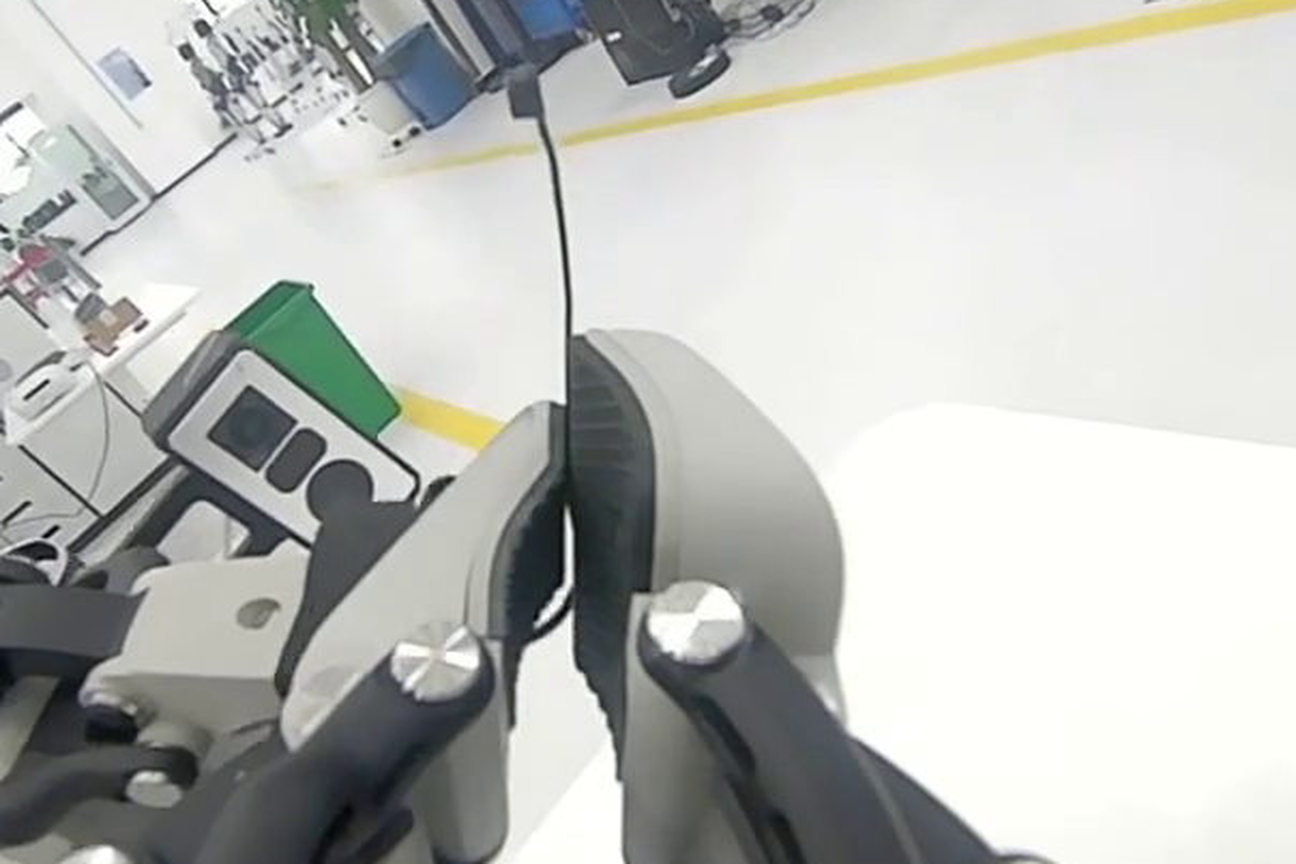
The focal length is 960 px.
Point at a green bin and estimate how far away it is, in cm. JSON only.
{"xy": [284, 322], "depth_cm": 247.1}
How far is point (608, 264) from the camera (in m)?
2.696
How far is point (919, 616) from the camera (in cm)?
42.7
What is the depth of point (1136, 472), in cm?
42.2
